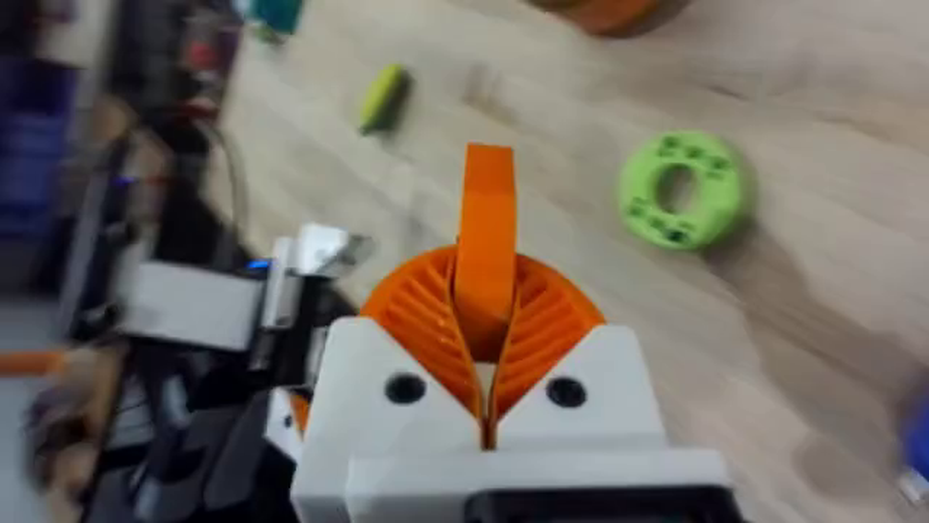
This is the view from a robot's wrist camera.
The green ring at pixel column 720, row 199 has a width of 9.1 cm.
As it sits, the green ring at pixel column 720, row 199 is 2.1 cm tall.
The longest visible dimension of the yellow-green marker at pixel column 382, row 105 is 8.4 cm.
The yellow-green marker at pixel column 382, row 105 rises 2.9 cm from the table.
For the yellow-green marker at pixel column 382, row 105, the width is 4.5 cm.
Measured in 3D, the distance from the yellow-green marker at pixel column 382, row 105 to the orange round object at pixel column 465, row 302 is 56.7 cm.
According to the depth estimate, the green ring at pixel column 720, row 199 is 36.8 cm from the camera.
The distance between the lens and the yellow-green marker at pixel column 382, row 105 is 64.1 cm.
